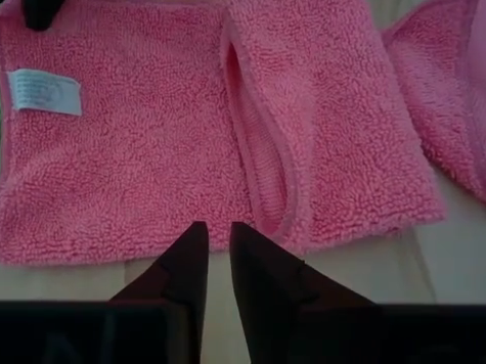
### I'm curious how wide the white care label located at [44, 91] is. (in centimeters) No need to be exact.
around 2 cm

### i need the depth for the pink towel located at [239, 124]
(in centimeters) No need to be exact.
around 17 cm

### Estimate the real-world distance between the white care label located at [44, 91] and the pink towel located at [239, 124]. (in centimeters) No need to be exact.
around 10 cm

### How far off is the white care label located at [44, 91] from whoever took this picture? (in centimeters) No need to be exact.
around 17 cm

